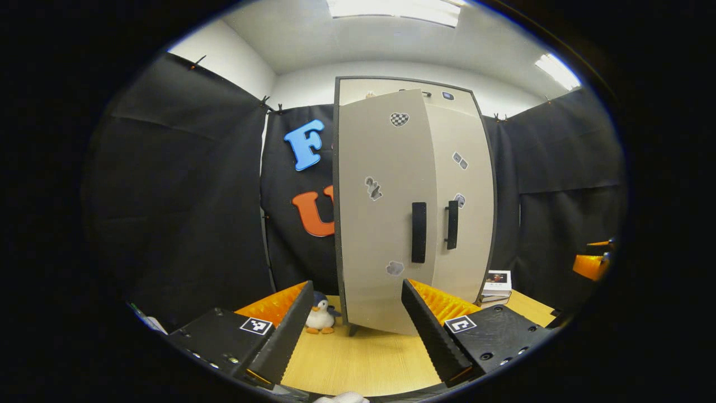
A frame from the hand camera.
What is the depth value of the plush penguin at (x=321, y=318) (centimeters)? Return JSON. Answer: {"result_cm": 58.2}
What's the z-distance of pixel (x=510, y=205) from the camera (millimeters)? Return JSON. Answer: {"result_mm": 944}
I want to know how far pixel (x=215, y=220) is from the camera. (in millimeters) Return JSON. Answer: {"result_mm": 688}
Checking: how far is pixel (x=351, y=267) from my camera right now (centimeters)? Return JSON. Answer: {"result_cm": 46.0}
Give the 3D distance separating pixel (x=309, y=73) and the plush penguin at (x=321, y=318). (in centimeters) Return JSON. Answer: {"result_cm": 256.7}
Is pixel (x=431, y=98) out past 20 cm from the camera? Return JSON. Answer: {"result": true}
